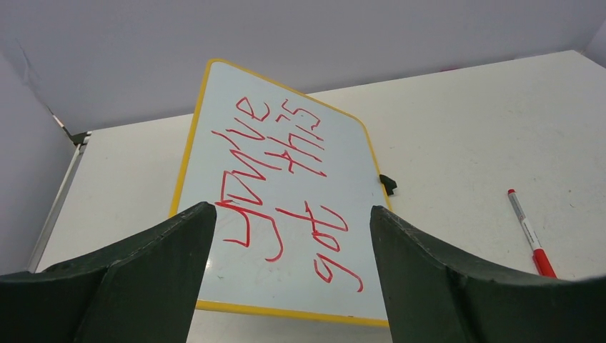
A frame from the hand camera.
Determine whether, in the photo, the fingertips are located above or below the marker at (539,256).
above
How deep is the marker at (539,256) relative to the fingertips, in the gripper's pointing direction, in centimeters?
8.8 cm
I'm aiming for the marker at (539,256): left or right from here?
right
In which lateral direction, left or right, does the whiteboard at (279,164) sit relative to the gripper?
left
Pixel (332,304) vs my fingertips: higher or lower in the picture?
lower
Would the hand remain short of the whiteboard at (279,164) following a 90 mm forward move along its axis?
yes
